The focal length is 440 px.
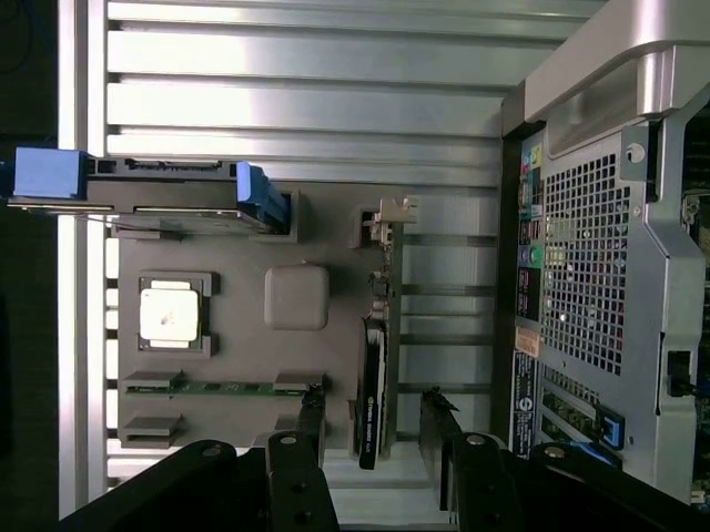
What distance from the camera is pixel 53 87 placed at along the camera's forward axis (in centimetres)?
114.8

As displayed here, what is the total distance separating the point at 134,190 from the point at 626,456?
0.829 feet

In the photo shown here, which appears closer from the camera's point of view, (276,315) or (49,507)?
(276,315)

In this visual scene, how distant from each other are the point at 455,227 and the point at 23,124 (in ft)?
4.276

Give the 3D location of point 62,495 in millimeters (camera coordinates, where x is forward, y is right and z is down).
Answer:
(346, -234, 180)

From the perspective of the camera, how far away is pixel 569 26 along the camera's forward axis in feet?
1.119

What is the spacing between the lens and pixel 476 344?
351 millimetres

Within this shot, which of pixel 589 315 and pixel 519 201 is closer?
pixel 589 315

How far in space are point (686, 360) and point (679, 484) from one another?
0.053m

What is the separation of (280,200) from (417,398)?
19.4 cm

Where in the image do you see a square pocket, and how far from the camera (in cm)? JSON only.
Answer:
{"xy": [170, 315], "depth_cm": 32.0}

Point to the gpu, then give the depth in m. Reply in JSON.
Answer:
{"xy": [373, 377], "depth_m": 0.267}

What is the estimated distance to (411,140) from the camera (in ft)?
1.126

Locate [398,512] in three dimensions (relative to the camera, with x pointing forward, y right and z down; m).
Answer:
(0.352, 0.036, 0.197)

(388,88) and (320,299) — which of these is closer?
(320,299)

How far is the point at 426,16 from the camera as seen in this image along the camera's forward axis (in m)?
0.339

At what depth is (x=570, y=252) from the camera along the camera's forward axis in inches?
10.20

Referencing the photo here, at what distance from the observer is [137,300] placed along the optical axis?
0.332 meters

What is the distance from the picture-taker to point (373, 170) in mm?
344
